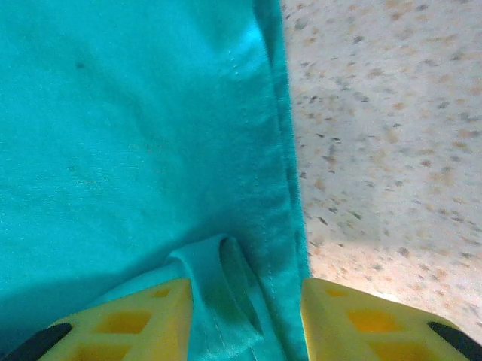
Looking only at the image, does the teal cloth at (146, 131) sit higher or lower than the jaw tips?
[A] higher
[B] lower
A

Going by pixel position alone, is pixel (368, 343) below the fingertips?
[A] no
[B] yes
B

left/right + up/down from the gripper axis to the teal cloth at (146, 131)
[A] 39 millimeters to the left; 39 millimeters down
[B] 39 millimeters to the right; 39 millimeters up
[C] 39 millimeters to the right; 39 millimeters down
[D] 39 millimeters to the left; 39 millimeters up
D

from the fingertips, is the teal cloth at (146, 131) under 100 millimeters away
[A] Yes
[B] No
A

